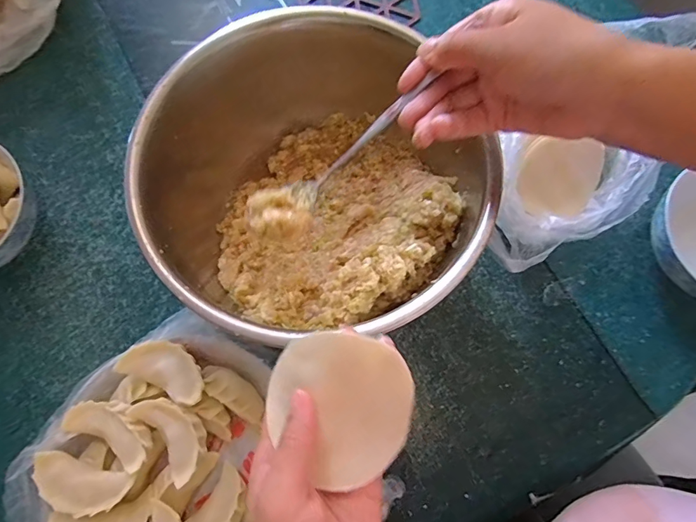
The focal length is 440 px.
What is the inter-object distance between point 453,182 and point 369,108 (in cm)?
11.0

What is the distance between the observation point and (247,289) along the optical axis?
33.5 cm

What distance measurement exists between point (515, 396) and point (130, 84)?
47.7 cm

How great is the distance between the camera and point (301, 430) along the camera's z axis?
0.694 ft

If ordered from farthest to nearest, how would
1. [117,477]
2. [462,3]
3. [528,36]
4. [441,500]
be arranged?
[462,3] → [441,500] → [117,477] → [528,36]

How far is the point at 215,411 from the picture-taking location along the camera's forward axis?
12.84 inches

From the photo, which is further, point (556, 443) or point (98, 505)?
point (556, 443)

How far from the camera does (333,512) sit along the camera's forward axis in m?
0.216

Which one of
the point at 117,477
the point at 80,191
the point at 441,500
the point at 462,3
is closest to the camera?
the point at 117,477

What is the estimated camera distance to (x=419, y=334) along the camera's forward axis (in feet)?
1.243

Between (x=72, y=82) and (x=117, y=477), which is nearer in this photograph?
(x=117, y=477)

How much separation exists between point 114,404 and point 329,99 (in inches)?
12.32

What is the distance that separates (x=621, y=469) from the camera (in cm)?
49.9

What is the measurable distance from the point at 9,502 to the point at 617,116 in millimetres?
447

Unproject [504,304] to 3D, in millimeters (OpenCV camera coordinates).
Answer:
(137, 39, 388)

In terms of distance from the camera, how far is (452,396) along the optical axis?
1.202ft

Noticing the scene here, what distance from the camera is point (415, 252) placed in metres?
0.318

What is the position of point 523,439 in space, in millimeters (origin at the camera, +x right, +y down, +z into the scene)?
(141, 145, 353)

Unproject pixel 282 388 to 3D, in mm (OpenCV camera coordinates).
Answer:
(-36, 69, 232)

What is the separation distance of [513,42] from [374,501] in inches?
9.71

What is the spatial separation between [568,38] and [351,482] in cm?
24.6

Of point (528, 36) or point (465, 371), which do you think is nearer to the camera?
point (528, 36)

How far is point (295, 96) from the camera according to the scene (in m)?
0.411
